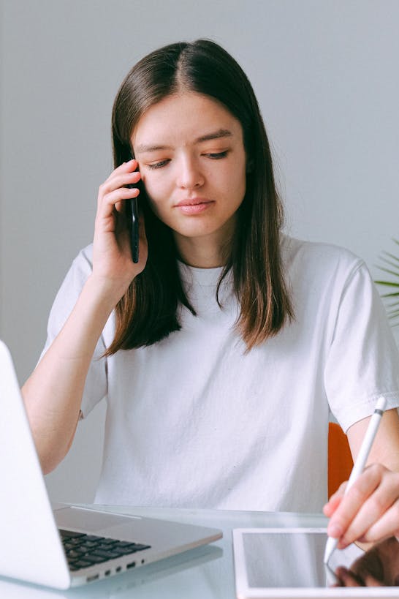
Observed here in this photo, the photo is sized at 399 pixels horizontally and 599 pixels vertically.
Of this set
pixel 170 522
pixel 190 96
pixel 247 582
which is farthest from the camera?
pixel 190 96

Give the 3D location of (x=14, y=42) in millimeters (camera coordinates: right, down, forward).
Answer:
(-675, -937, 3190)

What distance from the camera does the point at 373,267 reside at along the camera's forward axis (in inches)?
115

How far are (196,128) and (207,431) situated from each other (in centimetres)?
51

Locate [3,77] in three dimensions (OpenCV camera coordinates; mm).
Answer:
(-717, -809, 3198)

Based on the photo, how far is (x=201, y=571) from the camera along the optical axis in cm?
86

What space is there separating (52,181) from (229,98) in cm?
183

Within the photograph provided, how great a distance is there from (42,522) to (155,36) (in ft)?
8.65

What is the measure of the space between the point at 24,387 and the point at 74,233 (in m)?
1.77

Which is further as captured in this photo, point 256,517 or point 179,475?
point 179,475

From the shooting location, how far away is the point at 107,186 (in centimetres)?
149

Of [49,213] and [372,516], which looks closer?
[372,516]

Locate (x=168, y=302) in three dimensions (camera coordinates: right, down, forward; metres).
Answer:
(-0.06, 0.01, 1.56)

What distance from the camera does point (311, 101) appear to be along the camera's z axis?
2968 millimetres

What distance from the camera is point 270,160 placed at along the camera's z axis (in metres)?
1.55

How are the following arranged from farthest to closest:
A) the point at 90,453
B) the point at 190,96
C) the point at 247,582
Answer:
the point at 90,453, the point at 190,96, the point at 247,582

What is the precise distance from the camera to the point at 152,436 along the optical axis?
1.52m

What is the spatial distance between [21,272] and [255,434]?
189 cm

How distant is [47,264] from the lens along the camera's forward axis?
3180mm

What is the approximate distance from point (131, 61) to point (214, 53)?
1.73m

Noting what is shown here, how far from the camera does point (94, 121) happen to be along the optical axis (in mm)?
3147

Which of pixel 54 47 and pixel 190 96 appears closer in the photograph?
pixel 190 96

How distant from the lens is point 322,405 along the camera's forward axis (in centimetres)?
152
